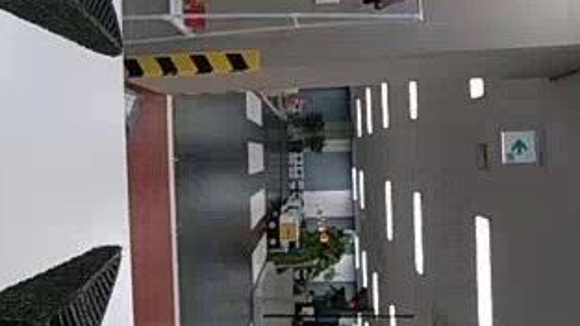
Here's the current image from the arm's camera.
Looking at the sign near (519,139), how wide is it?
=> 0.23m
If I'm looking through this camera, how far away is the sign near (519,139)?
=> 2.81m
